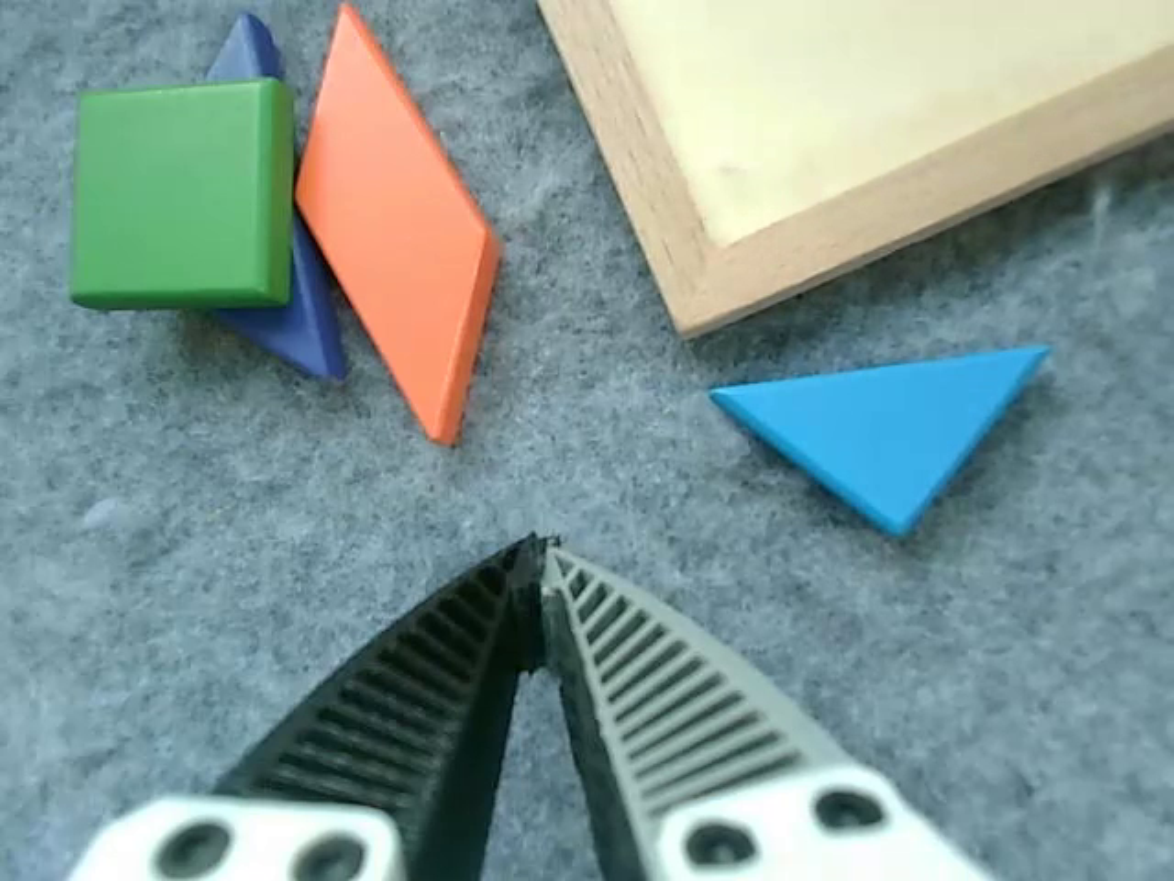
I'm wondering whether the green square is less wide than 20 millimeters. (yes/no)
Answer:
No
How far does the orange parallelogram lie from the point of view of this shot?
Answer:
129 millimeters
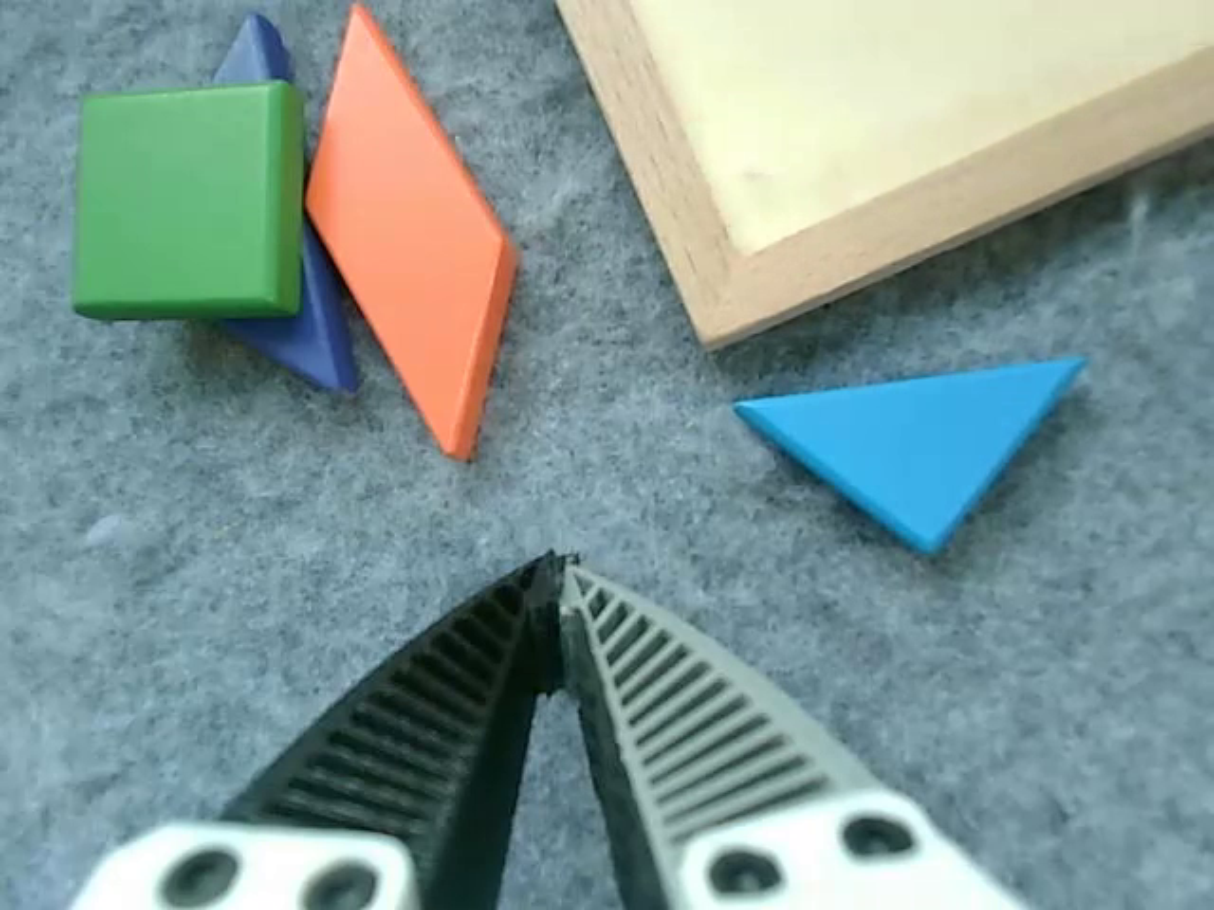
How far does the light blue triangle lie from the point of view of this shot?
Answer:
112 millimeters
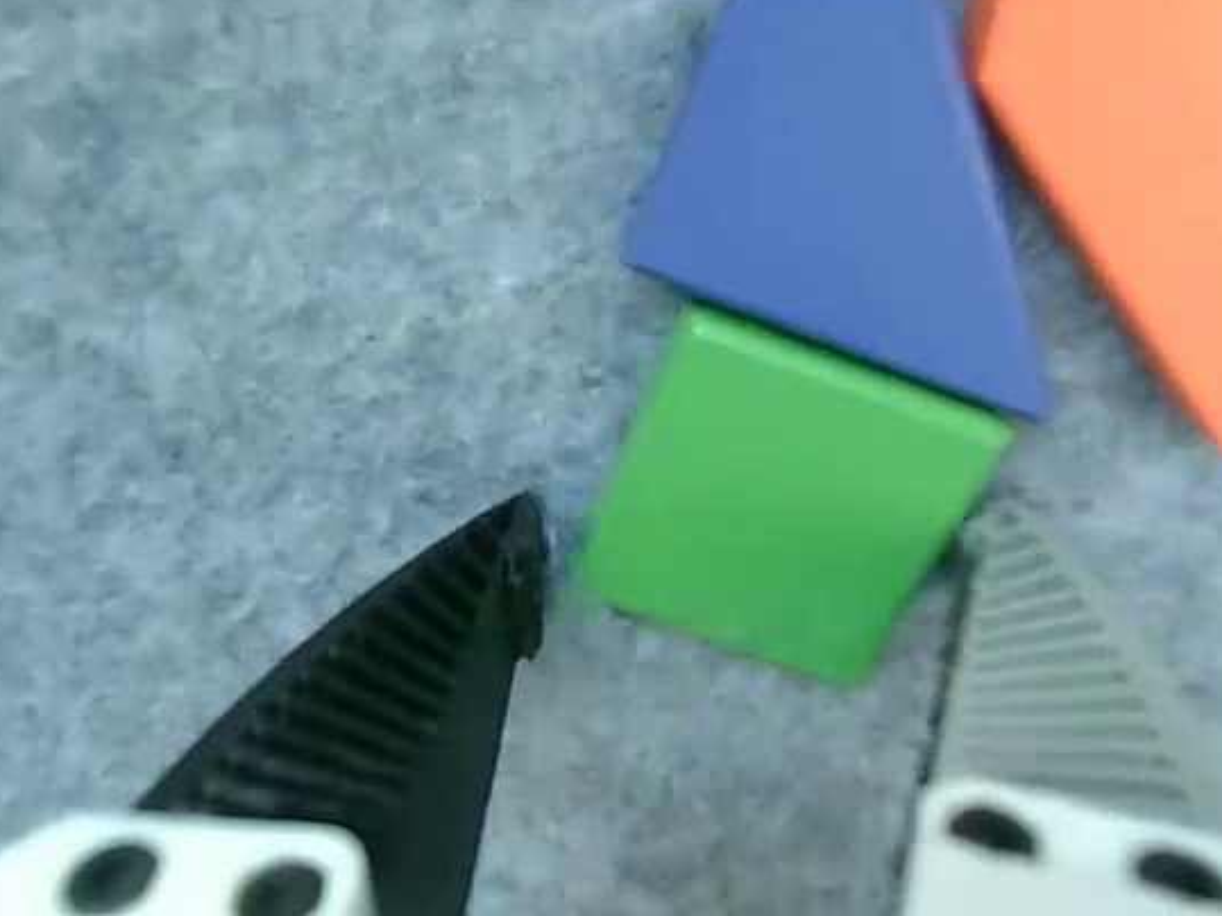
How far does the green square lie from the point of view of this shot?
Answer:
100 millimeters
